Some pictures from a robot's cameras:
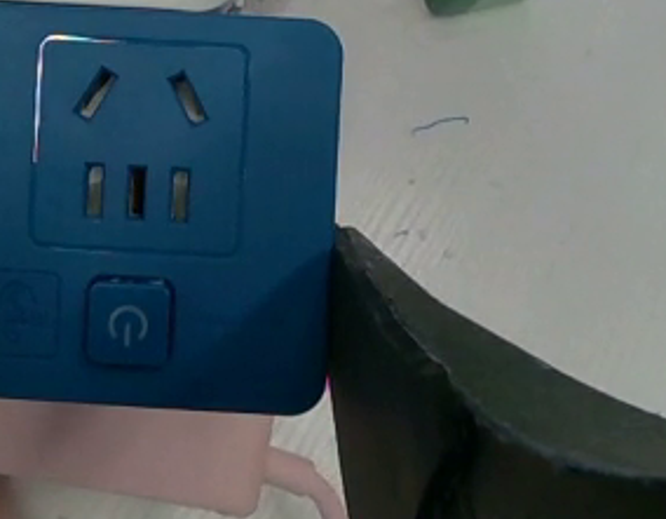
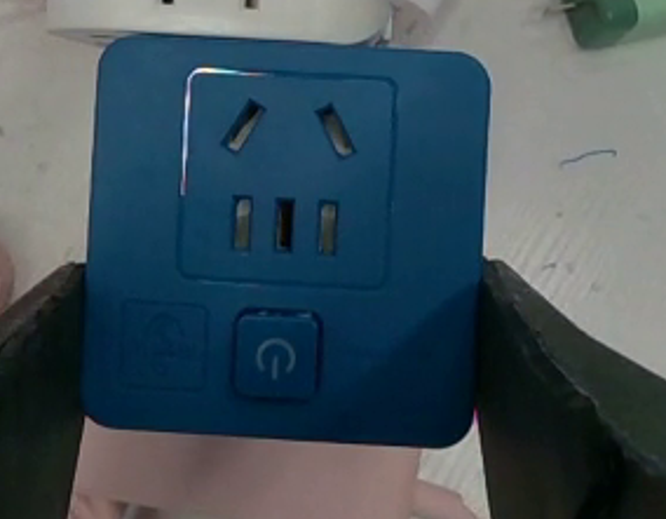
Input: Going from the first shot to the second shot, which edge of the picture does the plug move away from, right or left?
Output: left
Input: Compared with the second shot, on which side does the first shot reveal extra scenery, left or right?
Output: right
